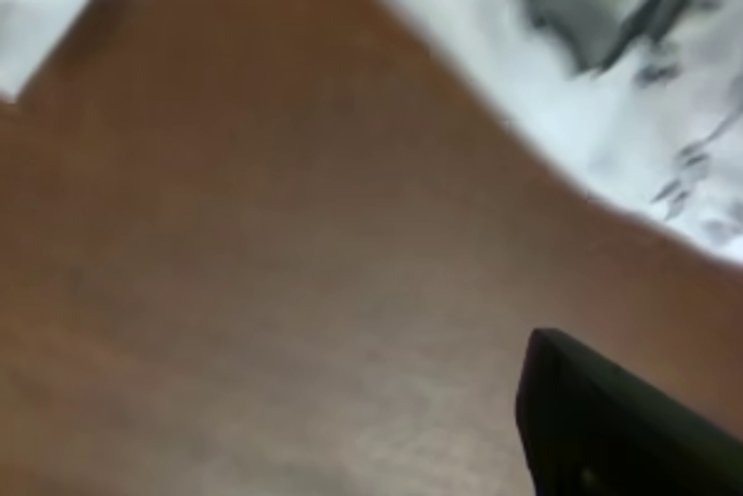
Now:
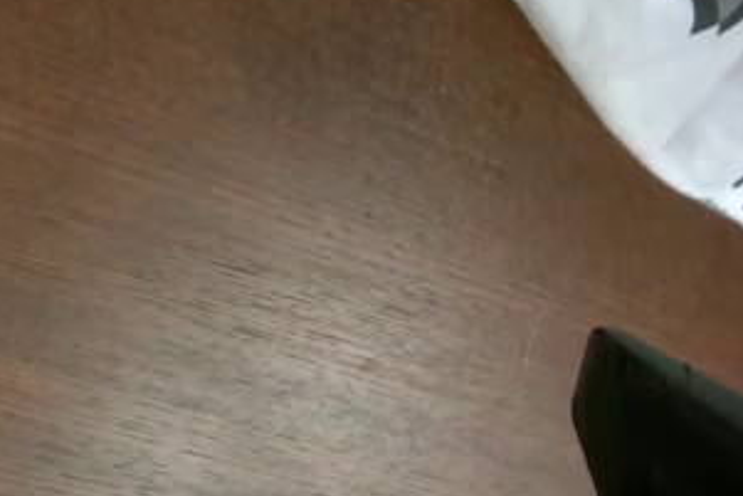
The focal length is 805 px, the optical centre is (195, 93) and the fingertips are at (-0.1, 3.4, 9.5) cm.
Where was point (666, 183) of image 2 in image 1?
[600, 197]
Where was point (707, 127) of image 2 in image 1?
[627, 154]
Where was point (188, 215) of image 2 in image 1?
[225, 228]
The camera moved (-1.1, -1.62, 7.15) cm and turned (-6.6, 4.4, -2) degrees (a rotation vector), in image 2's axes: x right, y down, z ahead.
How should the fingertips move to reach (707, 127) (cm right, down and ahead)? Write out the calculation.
In image 1: (627, 154)
Lens distortion: small
Corrected for the turn = (627, 154) rotated by (6.6, -4.4, 2) degrees = (549, 74)
Disparity in x = 549 - 707 = -158 px
Pixels from centre = 549 - 195 = 354 px
Depth = (focal length × move right - pixels from centre × move ahead) / disparity = (805 × (-1.1) - 354 × 7.15) / (-158) = (-885.5 - 2531.1) / (-158) = -3416.6 / (-158) = 21.6 cm
Right of the camera ≈ 13.9 cm
Down from the camera ≈ 0.9 cm
From the fingertips = (right, down, depth) - fingertips = (13.9, 0.9, 21.6) - (-0.1, 3.4, 9.5) = (14.0, -2.5, 12.1) cm
Between the fingers? no
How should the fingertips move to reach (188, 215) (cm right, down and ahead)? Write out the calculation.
In image 1: (225, 228)
Lens distortion: small
Corrected for the turn = (225, 228) rotated by (6.6, -4.4, 2) degrees = (160, 134)
Disparity in y = 134 - 215 = -81 px
Pixels from centre = 134 - 93 = 41 px
Depth = (focal length × move down - pixels from centre × move ahead) / disparity = (805 × (-1.62) - 41 × 7.15) / (-81) = (-1304.1 - 293.15) / (-81) = -1597.25 / (-81) = 19.7 cm
Right of the camera = (x - centre x) × depth / focal length = (188 - 195) × 19.7 / 805 = -0.2 cm
Down from the camera = (y - centre y) × depth / focal length = (215 - 93) × 19.7 / 805 = 3.0 cm
From the fingertips = (right, down, depth) - fingertips = (-0.2, 3.0, 19.7) - (-0.1, 3.4, 9.5) = (-0.1, -0.4, 10.2) cm
Between the fingers? no
